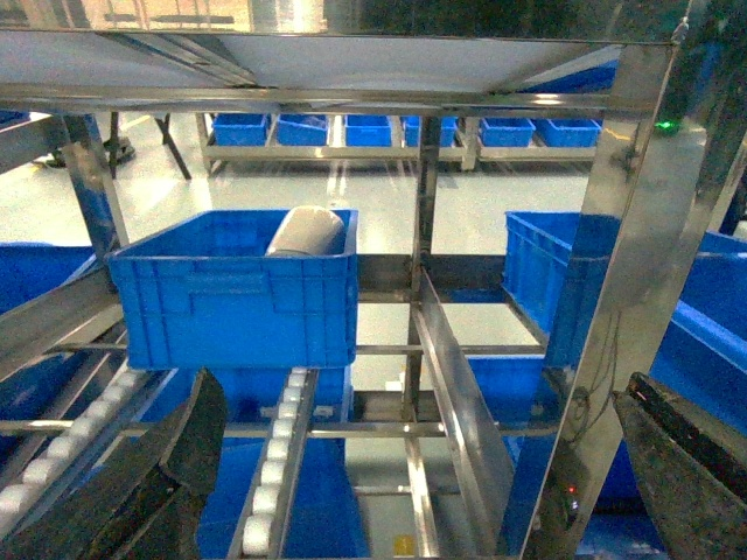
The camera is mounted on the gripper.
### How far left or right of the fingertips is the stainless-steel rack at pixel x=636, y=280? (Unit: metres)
0.104 m right

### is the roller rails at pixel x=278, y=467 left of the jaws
yes

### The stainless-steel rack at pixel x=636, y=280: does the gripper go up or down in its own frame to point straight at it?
down

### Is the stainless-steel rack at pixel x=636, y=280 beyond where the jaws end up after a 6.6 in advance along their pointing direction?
no

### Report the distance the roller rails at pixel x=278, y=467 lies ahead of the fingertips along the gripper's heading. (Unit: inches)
9.8 in

